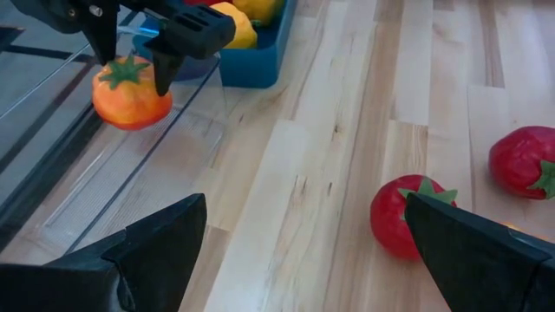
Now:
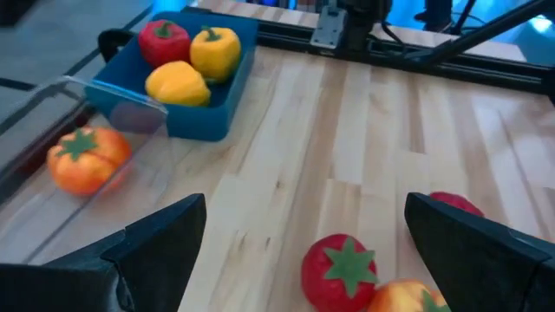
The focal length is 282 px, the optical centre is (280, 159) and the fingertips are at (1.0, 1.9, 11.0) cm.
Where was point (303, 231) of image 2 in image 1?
[367, 175]
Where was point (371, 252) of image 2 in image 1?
[453, 192]
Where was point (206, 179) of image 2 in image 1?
[260, 127]
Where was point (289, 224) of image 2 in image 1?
[351, 168]
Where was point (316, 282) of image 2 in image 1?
[390, 222]
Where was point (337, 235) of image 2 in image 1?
[410, 176]
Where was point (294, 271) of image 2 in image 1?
[361, 213]
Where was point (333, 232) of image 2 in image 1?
[403, 174]
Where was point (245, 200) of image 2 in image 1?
[303, 146]
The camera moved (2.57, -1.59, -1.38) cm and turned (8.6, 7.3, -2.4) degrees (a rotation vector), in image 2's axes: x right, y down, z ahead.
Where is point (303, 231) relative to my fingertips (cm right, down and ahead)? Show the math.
In image 1: (367, 175)
Lens distortion: small
Corrected for the turn = (367, 175) rotated by (-8.6, -7.3, 2.4) degrees = (329, 220)
Disparity in x = 329 - 303 = 26 px
Pixels from centre = 329 - 280 = 49 px
Depth = (focal length × move right - pixels from centre × move ahead) / disparity = (282 × 2.57 - 49 × (-1.38)) / 26 = (724.74 - (-67.62)) / 26 = 792.36 / 26 = 30.5 cm
Right of the camera ≈ 2.6 cm
Down from the camera ≈ 7.9 cm
From the fingertips = (right, down, depth) - fingertips = (2.6, 7.9, 30.5) - (1.0, 1.9, 11.0) = (1.6, 6.0, 19.5) cm
Between the fingers? no
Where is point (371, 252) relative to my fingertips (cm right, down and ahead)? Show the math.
In image 1: (453, 192)
Lens distortion: small
Corrected for the turn = (453, 192) rotated by (-8.6, -7.3, 2.4) degrees = (409, 239)
Disparity in x = 409 - 371 = 38 px
Pixels from centre = 409 - 280 = 129 px
Depth = (focal length × move right - pixels from centre × move ahead) / disparity = (282 × 2.57 - 129 × (-1.38)) / 38 = (724.74 - (-178.02)) / 38 = 902.76 / 38 = 23.8 cm
Right of the camera ≈ 7.8 cm
Down from the camera ≈ 8.0 cm
From the fingertips = (right, down, depth) - fingertips = (7.8, 8.0, 23.8) - (1.0, 1.9, 11.0) = (6.8, 6.1, 12.8) cm
Between the fingers? no
